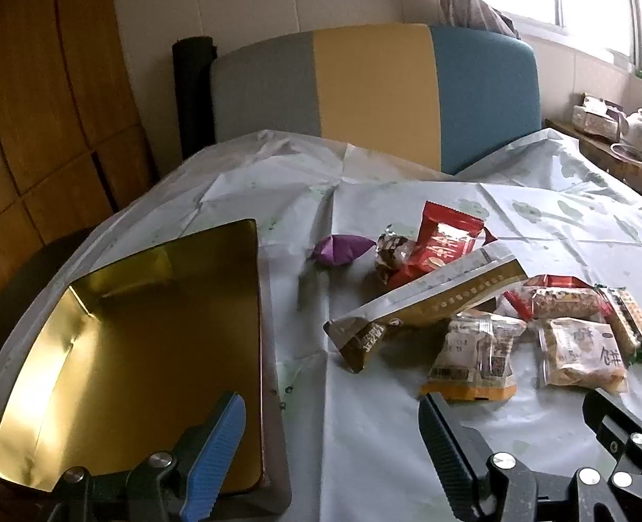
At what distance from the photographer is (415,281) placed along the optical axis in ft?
0.78

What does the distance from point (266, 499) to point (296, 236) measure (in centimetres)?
31.2

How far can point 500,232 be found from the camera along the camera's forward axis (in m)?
0.37

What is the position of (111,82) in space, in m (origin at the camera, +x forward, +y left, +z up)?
(1.020, 0.902, 0.826)

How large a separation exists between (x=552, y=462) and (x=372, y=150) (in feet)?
3.19

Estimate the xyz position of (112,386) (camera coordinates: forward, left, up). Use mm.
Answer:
(242, 202, -111)

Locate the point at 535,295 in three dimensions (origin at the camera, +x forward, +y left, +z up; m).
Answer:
(0.237, -0.190, -0.024)

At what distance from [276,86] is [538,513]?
1.13m

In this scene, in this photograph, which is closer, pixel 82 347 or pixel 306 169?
pixel 82 347

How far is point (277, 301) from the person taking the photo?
306mm

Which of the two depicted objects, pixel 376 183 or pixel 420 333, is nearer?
pixel 420 333

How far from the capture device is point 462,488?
6.0 centimetres

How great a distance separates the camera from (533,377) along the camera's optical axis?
0.641ft

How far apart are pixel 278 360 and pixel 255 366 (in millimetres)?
20

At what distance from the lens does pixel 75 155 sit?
88.0cm

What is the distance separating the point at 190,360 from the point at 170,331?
0.05m

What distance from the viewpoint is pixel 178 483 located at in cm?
6.0

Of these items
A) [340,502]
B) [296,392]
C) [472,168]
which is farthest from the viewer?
[472,168]

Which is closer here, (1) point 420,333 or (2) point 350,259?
(1) point 420,333

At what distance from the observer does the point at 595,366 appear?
0.554 ft

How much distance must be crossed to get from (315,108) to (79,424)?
1.00m

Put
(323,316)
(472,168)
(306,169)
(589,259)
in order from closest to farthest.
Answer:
(323,316), (589,259), (306,169), (472,168)

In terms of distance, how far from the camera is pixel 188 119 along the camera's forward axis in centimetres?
108.4
